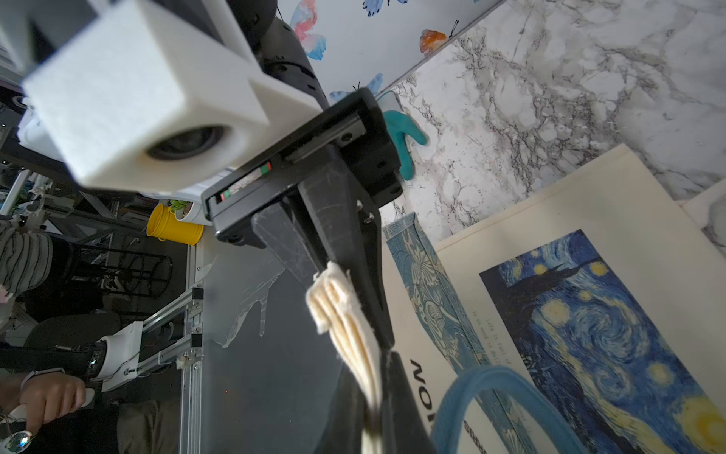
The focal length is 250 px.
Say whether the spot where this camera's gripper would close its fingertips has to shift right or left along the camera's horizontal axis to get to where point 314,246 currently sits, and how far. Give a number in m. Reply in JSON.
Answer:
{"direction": "left", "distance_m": 0.023}

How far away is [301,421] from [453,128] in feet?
1.91

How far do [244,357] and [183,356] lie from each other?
227 millimetres

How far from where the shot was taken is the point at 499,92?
46.0 centimetres

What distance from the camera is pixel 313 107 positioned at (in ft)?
0.37

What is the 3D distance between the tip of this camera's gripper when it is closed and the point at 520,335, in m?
0.34

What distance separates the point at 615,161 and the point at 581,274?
148 mm

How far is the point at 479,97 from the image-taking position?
1.559 ft

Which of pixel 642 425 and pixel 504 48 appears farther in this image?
pixel 504 48

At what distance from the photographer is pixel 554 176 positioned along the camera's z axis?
382 mm

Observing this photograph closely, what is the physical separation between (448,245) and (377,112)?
0.35 metres

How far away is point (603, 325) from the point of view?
0.31m

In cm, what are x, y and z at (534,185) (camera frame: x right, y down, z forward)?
(26.2, -5.8, 39.1)

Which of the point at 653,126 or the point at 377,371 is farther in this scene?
the point at 653,126

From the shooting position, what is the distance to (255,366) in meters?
0.56

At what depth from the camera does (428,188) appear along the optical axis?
1.562ft

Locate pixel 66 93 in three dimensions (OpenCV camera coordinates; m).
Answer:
(-0.049, -0.020, 0.042)

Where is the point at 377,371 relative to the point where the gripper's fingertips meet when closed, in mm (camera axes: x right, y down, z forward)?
(3, -9, -17)

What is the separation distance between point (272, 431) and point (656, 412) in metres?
0.57

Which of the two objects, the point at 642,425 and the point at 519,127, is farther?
the point at 519,127

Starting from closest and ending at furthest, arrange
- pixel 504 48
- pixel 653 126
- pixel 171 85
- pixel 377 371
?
pixel 171 85
pixel 377 371
pixel 653 126
pixel 504 48

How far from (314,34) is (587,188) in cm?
54.7

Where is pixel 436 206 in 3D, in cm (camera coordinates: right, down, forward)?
(13.0, -3.3, 45.8)

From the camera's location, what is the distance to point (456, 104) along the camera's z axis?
0.50 m

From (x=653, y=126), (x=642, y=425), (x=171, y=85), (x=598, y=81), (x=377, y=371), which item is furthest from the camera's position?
(x=598, y=81)

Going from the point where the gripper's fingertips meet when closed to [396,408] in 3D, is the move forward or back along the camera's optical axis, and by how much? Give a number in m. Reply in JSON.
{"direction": "back", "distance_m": 0.028}

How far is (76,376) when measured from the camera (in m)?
0.68
